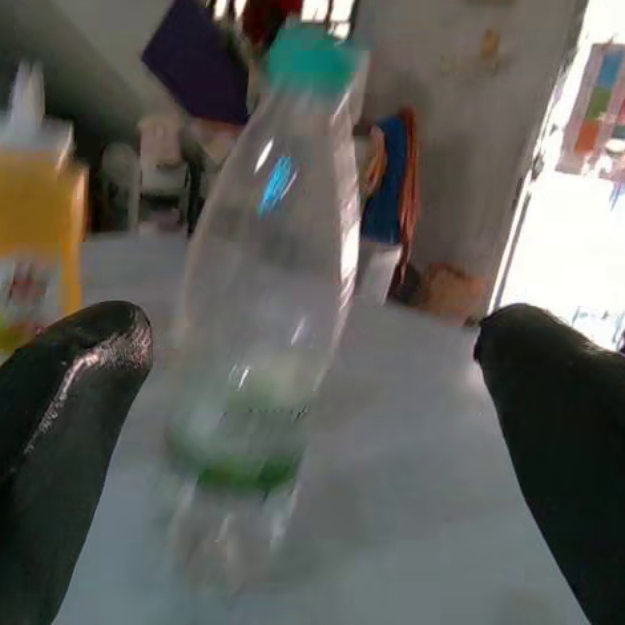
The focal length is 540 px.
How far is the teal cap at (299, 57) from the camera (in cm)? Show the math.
Real size ≈ 2.9 cm
Endpoints: (268, 51), (356, 69)
Apparent size = √((356 - 268)² + (69 - 51)²) = 90 px
Depth = focal length × real size / apparent size = 540 × 2.9 / 90 = 17.4 cm
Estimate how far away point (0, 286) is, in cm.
24.1
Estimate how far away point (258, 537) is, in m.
0.20
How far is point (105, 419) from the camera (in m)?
0.08
